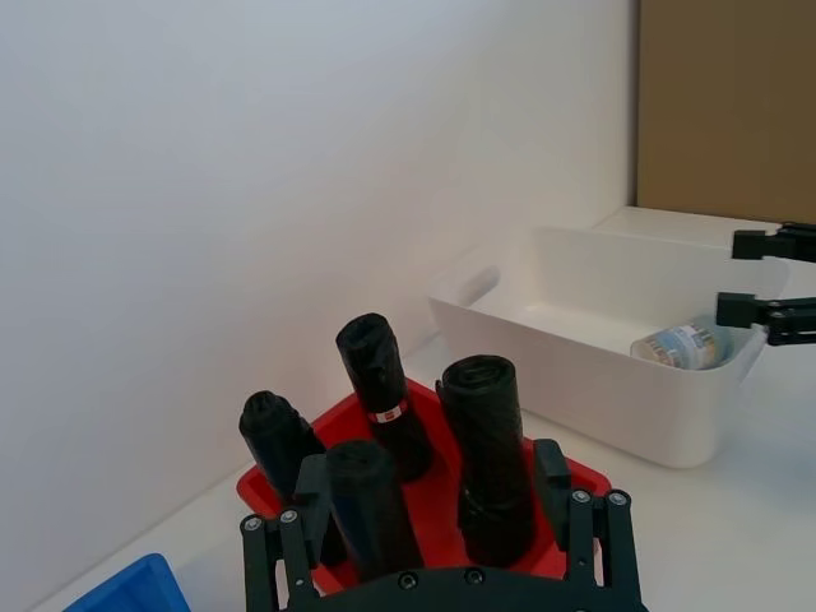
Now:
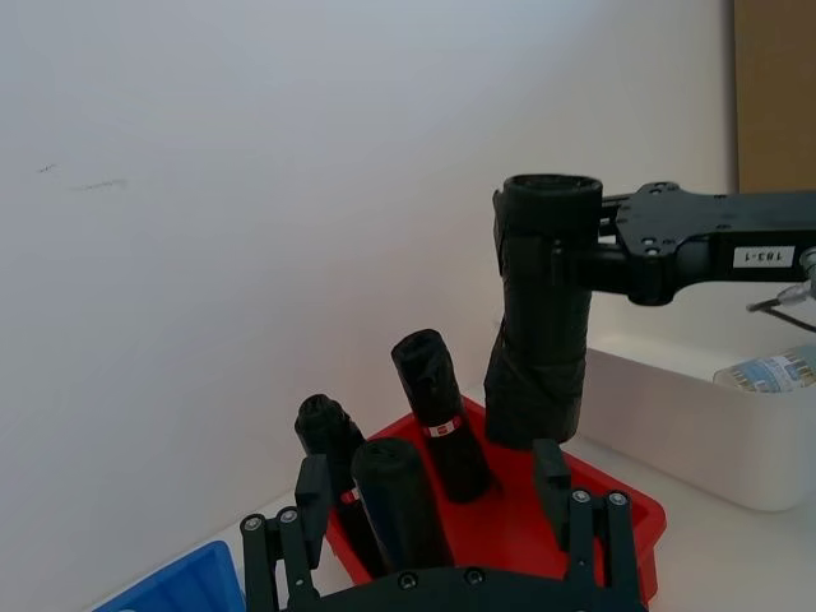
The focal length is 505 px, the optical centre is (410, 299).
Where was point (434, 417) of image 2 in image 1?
[383, 405]
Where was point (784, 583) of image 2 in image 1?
[697, 530]
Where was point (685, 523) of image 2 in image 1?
[614, 484]
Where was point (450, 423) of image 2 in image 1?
[397, 408]
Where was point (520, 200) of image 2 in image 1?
moved
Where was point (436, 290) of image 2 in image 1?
[366, 264]
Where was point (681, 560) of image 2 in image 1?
hidden
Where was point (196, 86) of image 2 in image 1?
[89, 31]
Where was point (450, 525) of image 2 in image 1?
hidden
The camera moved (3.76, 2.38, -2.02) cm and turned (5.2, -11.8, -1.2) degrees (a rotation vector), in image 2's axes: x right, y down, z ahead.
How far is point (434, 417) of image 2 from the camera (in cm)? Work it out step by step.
In image 1: (383, 405)
Lens distortion: small
Corrected for the turn = (383, 405) rotated by (-5.2, 11.8, 1.2) degrees = (485, 456)
Parallax in x = 485 − 434 = 51 px
Pixels from centre = 485 − 410 = 75 px
Depth = (focal length × move right − pixels from centre × move ahead) ÷ parallax = (505 × 3.76 − 75 × (-2.02)) ÷ 51 = (1898.8 − (-151.5)) ÷ 51 = 2050.3 ÷ 51 = 40.2 cm
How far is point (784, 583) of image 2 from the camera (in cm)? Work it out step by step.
In image 1: (697, 530)
Lens distortion: small
Corrected for the turn = (697, 530) rotated by (-5.2, 11.8, 1.2) degrees = (870, 641)
Parallax in x = 870 − 784 = 86 px
Pixels from centre = 870 − 410 = 460 px
Depth = (focal length × move right − pixels from centre × move ahead) ÷ parallax = (505 × 3.76 − 460 × (-2.02)) ÷ 86 = (1898.8 − (-929.2)) ÷ 86 = 2828 ÷ 86 = 32.9 cm
